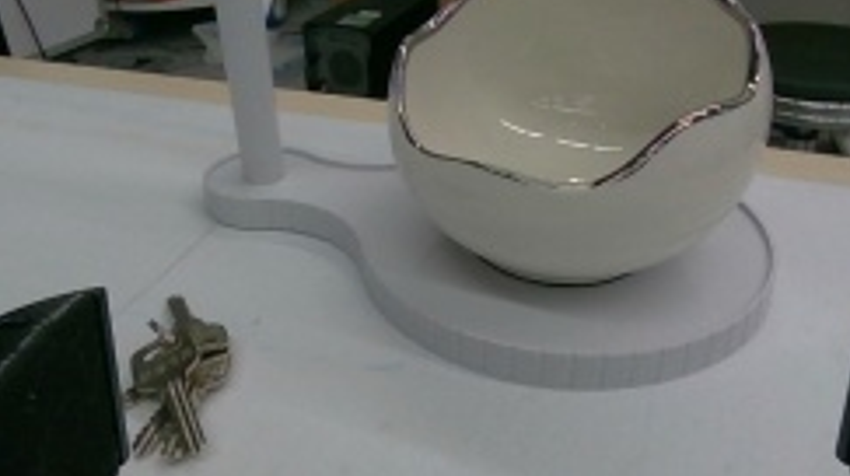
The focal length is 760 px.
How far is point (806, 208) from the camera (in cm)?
35.8
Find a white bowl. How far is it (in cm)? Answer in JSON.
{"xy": [582, 85], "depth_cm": 31.9}
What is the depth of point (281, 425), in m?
0.251
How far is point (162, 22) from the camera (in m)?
2.811
